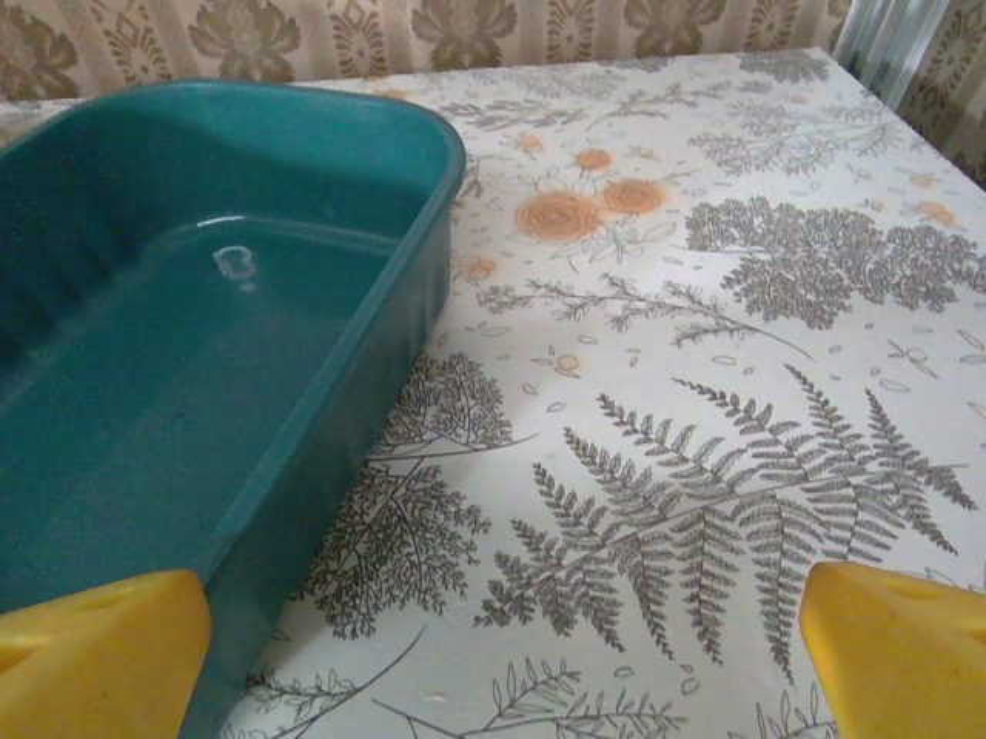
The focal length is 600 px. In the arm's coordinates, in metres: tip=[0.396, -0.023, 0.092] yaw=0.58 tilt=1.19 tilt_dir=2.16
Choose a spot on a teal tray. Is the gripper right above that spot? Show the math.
Teal tray: at (224, 250)
Spot straight below the gripper: (512, 722)
Offset right in the image ≈ -0.123 m
Offset up in the image ≈ 0.187 m
Image right, in the arm's axes = (cos(yaw), sin(yaw)) = (cos(0.58), sin(0.58)) = (0.836, 0.548)
Image up, in the arm's axes = (-sin(yaw), cos(yaw)) = (-0.548, 0.836)
Move = offset right * image right + offset up * image up = -0.123 * (0.836, 0.548) + 0.187 * (-0.548, 0.836) = (-0.205, 0.089) m
New position = tip + move = (0.396, -0.023) + (-0.205, 0.089) = (0.191, 0.066) m
Length of the move = sqrt((-0.205)^2 + 0.089^2) = 0.223 m
Lined up (within 0.02 m)? 0.223 >= 0.02, so no
